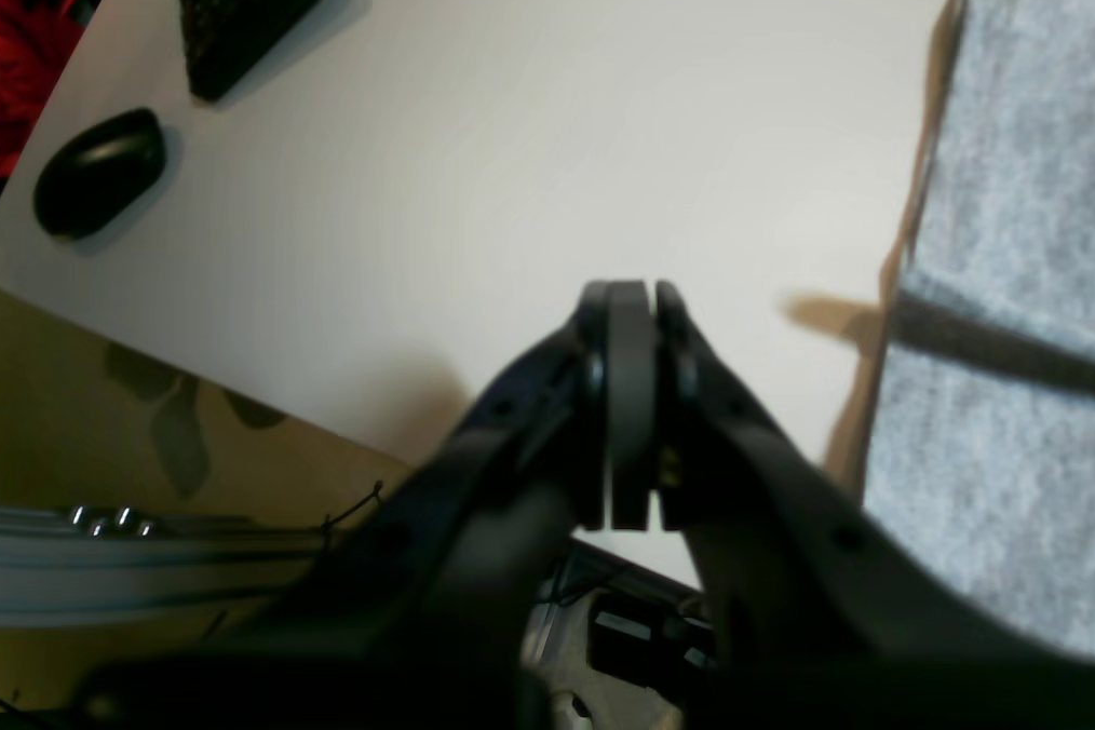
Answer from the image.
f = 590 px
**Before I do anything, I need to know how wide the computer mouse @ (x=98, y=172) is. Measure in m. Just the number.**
0.063

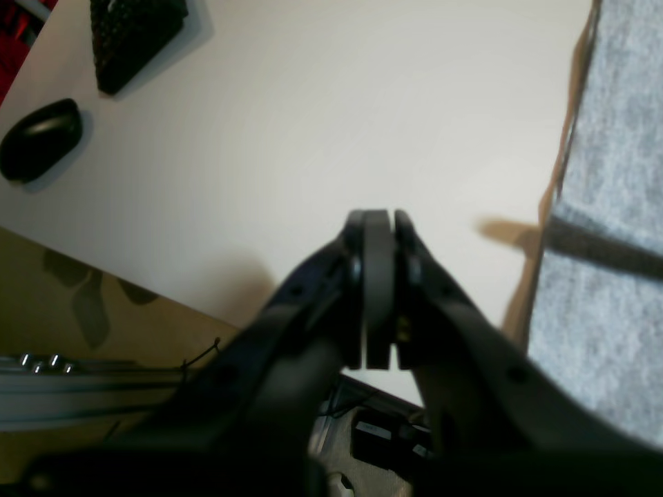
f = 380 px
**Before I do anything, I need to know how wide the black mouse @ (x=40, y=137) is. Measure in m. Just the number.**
0.065

